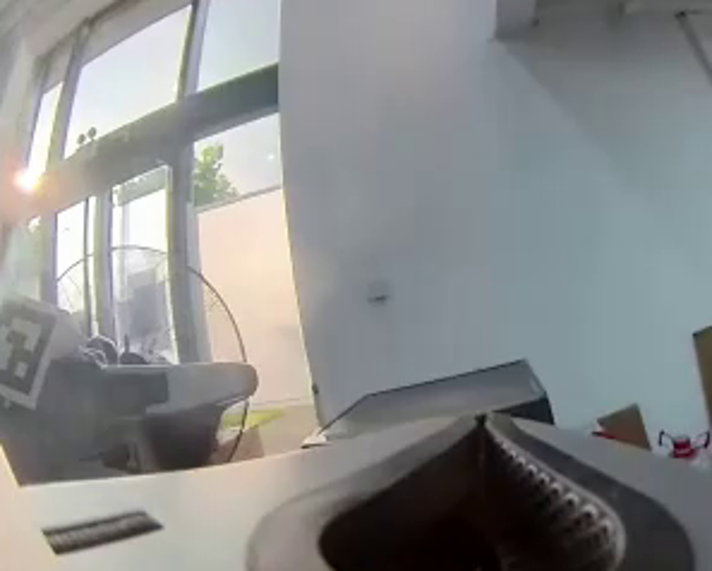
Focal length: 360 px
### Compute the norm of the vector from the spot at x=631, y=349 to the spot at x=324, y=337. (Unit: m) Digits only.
1.36

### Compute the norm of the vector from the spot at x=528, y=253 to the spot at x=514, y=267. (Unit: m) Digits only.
0.09

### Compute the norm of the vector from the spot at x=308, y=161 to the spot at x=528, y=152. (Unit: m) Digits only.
1.06

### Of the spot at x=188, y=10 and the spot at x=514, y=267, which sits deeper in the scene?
spot at x=188, y=10

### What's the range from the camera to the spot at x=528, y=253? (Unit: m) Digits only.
1.41

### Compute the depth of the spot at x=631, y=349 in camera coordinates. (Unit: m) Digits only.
1.24

